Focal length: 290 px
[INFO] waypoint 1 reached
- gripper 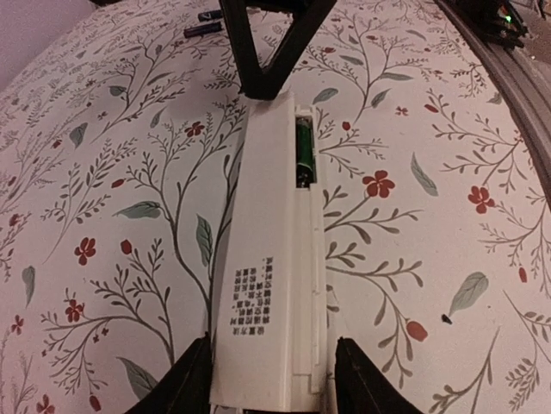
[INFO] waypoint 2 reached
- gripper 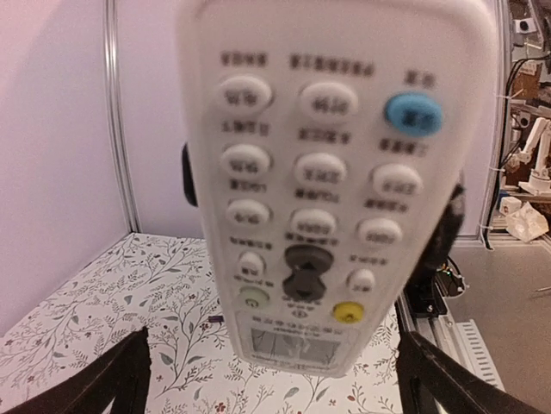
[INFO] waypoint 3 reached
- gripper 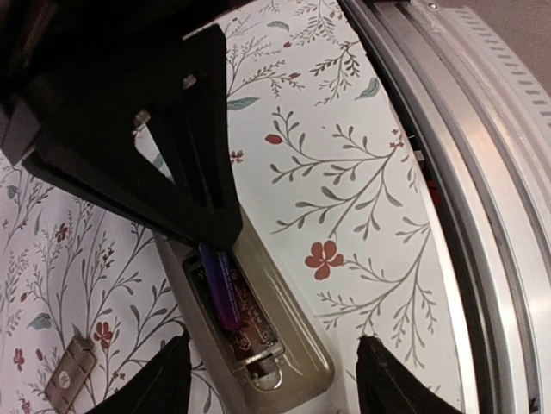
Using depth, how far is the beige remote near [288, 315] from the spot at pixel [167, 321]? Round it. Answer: 7 cm
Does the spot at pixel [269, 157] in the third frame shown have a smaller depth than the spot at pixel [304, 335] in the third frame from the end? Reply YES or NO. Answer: NO
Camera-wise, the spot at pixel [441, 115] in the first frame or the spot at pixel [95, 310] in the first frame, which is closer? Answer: the spot at pixel [95, 310] in the first frame
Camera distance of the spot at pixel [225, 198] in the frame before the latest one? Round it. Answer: 6 cm
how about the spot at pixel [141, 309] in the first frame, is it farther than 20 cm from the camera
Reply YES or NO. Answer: NO
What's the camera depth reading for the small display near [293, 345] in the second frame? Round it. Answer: 9 cm
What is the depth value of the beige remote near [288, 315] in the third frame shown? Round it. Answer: 11 cm
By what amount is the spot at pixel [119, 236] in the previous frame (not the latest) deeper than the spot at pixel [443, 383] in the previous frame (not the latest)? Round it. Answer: 73 cm
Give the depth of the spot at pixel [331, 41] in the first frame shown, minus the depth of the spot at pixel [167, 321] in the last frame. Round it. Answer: 11 cm
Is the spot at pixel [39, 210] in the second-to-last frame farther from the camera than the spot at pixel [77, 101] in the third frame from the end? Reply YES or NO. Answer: YES
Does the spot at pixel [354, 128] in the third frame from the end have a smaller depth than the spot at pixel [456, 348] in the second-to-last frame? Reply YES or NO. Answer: YES
